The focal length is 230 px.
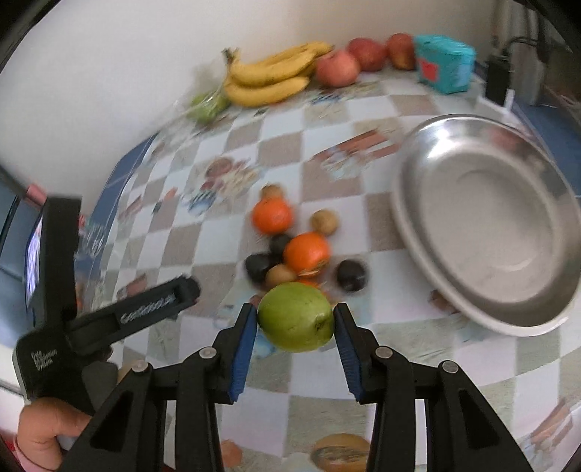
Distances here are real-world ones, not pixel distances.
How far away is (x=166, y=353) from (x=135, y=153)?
63.4cm

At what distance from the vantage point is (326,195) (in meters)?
0.235

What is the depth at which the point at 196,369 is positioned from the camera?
6.3 cm

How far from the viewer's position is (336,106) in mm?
300

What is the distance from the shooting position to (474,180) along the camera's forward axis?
0.180m

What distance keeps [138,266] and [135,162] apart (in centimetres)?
40.2

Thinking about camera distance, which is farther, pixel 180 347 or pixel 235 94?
pixel 235 94

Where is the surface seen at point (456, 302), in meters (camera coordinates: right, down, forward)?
(0.110, 0.042, 0.119)

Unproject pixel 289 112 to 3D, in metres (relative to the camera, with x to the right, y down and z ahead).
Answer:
(-0.002, -0.196, 0.328)

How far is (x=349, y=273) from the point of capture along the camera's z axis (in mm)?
170

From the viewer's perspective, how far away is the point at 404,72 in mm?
303

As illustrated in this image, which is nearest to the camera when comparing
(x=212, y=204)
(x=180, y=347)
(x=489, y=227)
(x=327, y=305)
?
(x=327, y=305)

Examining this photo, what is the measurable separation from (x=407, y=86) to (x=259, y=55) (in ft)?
1.052

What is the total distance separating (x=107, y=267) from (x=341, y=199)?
447 mm

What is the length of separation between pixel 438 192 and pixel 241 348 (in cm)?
21.5

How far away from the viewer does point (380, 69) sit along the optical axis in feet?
1.075

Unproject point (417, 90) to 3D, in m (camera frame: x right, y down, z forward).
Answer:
(0.196, -0.232, 0.267)

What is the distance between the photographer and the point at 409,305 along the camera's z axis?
159 millimetres

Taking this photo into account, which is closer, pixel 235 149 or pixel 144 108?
pixel 235 149

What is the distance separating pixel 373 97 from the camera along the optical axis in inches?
11.23

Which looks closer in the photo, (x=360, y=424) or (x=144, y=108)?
(x=360, y=424)

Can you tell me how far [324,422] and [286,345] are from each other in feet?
0.330

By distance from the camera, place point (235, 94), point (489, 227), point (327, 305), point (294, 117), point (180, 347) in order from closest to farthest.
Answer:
point (327, 305) → point (489, 227) → point (180, 347) → point (294, 117) → point (235, 94)
